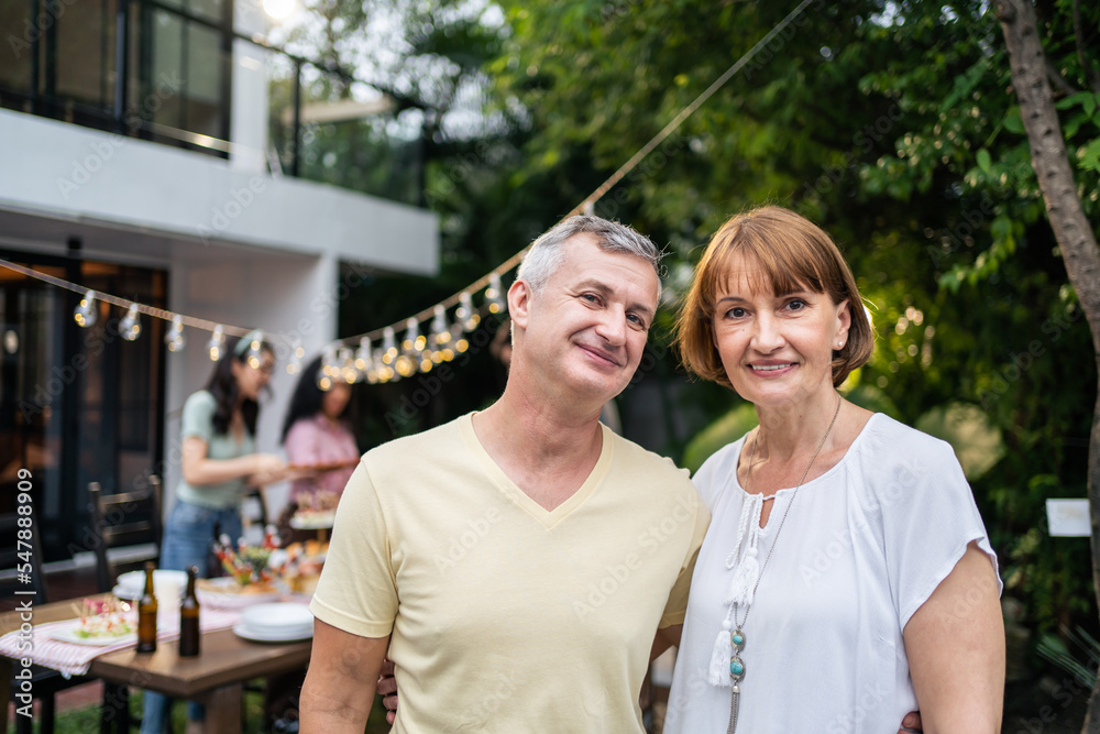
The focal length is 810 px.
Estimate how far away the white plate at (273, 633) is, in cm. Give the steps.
Opposite edges: (233, 632), (313, 632)
Physical size ≈ 27.9 cm
Size in the image = 313 - 233 = 80 px
Depth = focal length × physical size / size in the image = 810 × 27.9 / 80 = 282.5 cm
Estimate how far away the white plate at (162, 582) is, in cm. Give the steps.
Opposite edges: (112, 589), (186, 578)
Physical size ≈ 29.6 cm
Size in the image = √((186 - 112)² + (589 - 578)²) = 75 px
Depth = focal length × physical size / size in the image = 810 × 29.6 / 75 = 319.7 cm
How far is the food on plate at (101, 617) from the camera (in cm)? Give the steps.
Opposite edges: (79, 619), (135, 617)
Physical size ≈ 20.2 cm
Size in the image = √((135 - 79)² + (619 - 617)²) = 56 px
Depth = focal length × physical size / size in the image = 810 × 20.2 / 56 = 292.2 cm
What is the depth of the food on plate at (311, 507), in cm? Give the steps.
Opposite edges: (290, 520), (334, 520)
Physical size ≈ 23.3 cm
Size in the image = 334 - 290 = 44 px
Depth = focal length × physical size / size in the image = 810 × 23.3 / 44 = 428.9 cm
